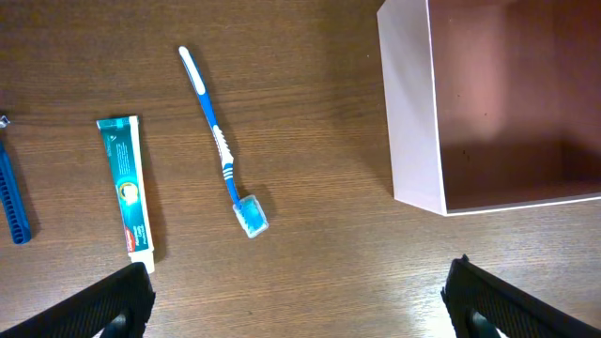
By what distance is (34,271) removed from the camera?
28.3 cm

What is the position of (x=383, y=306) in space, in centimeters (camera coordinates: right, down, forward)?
(8.6, 14.2, 31.5)

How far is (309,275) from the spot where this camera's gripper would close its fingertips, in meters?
0.224

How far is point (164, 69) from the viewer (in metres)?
0.287

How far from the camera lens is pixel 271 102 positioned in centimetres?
29.7

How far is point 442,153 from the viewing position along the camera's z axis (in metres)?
0.312

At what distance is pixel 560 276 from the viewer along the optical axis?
0.331 meters

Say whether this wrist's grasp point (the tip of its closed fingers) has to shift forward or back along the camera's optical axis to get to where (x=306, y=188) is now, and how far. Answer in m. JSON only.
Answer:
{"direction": "forward", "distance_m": 0.208}

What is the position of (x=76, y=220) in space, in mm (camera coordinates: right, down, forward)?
(-211, 48, 284)

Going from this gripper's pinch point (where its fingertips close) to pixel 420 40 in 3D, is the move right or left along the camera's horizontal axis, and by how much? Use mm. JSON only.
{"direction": "right", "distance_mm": 90}

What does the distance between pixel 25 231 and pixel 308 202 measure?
0.261 meters

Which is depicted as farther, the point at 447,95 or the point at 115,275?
the point at 447,95

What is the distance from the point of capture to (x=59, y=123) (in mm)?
280

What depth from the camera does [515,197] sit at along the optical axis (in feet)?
0.852

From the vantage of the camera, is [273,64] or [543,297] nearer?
[273,64]

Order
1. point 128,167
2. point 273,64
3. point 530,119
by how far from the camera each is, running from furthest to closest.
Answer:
point 530,119
point 273,64
point 128,167

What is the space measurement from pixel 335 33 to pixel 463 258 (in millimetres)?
268

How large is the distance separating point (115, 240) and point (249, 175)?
14.2 cm

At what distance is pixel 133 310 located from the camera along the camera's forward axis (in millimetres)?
86

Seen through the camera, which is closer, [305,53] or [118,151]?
[118,151]

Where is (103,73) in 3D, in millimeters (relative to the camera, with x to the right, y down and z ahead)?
(-184, -90, 283)

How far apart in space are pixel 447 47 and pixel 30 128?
0.410m

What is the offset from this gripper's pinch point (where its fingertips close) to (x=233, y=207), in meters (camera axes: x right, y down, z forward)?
(-0.063, 0.003, 0.195)

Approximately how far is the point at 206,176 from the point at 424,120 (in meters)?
0.200

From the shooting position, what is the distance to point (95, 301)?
70mm

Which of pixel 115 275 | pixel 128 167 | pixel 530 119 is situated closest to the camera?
pixel 115 275

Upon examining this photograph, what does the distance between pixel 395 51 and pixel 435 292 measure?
24.6cm
